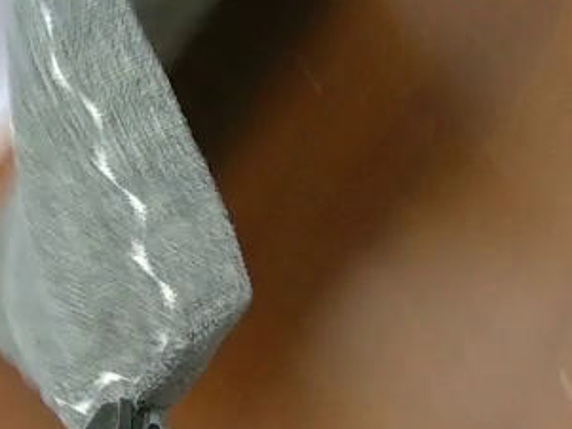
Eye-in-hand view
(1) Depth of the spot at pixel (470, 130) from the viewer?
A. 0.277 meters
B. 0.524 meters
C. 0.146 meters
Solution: B
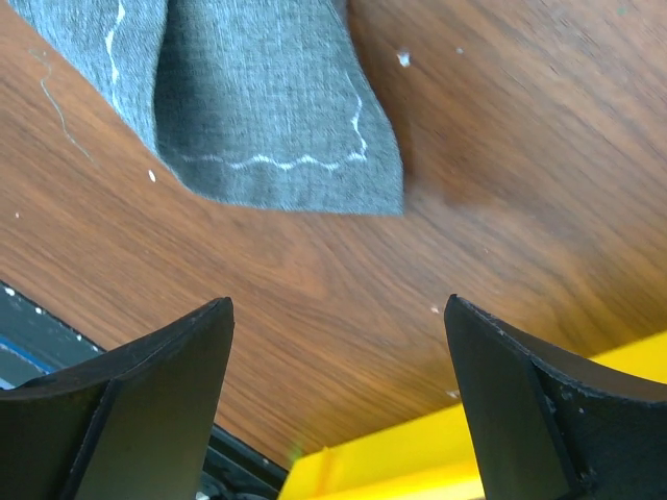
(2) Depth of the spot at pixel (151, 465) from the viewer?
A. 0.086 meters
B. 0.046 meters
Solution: A
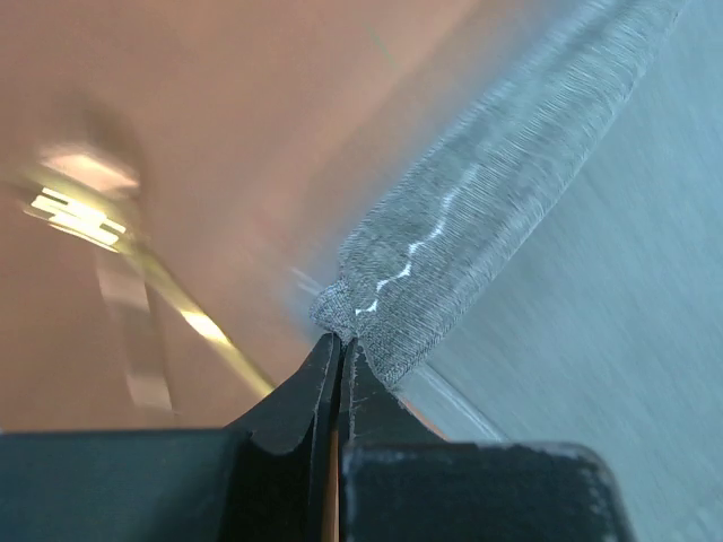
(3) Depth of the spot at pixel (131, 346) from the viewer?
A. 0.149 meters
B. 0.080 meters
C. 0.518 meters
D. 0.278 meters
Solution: D
